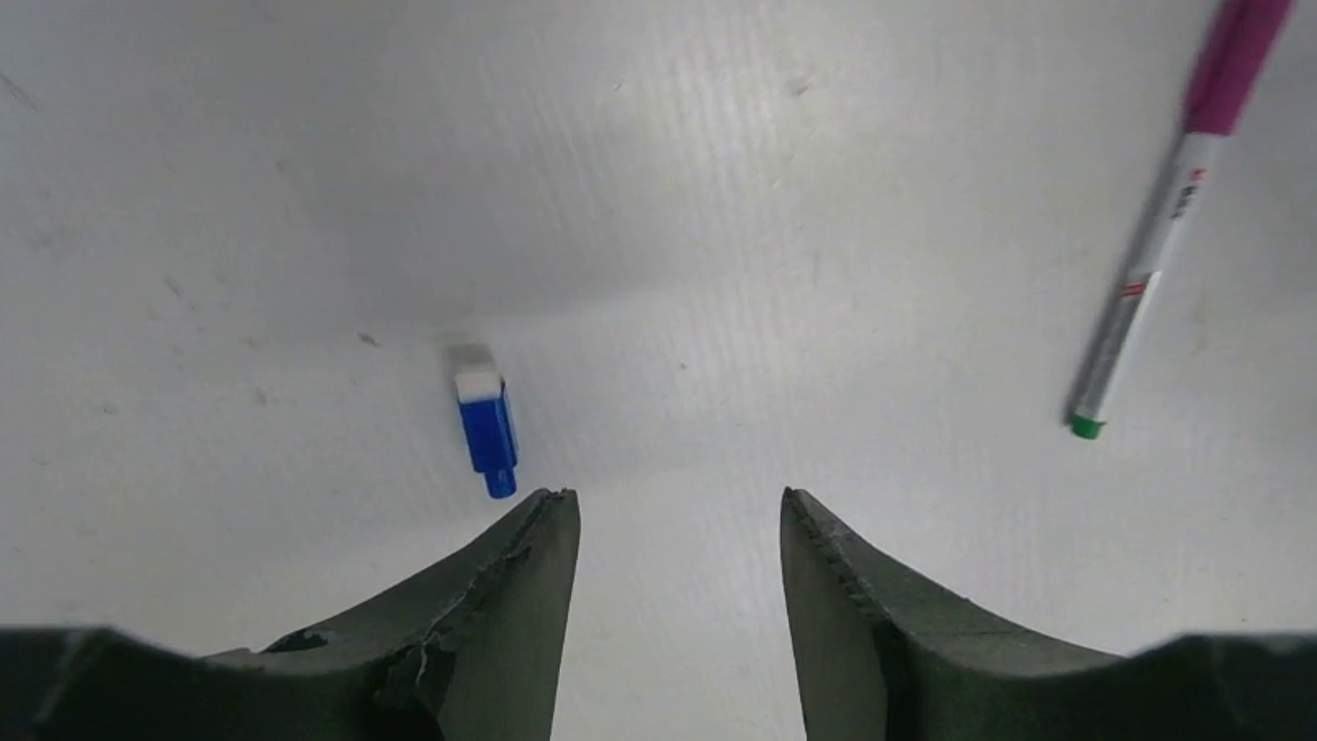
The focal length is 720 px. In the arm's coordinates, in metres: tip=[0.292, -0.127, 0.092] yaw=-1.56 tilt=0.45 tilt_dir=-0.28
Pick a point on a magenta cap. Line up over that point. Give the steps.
Magenta cap: pixel (1240, 40)
Spot straight below the gripper: (648, 358)
Error right in the image ~ 0.165 m
Error up in the image ~ 0.086 m
Image right, in the arm's axes = (cos(yaw), sin(yaw)) = (cos(-1.56), sin(-1.56)) = (0.011, -1.000)
Image up, in the arm's axes = (-sin(yaw), cos(yaw)) = (1.000, 0.011)
Move = error right * image right + error up * image up = 0.165 * (0.011, -1.000) + 0.086 * (1.000, 0.011) = (0.088, -0.164) m
New position = tip + move = (0.292, -0.127) + (0.088, -0.164) = (0.380, -0.291) m
Length of the move = sqrt(0.088**2 + (-0.164)**2) = 0.186 m
Lined up already (within 0.02 m)? 0.186 >= 0.02, so no
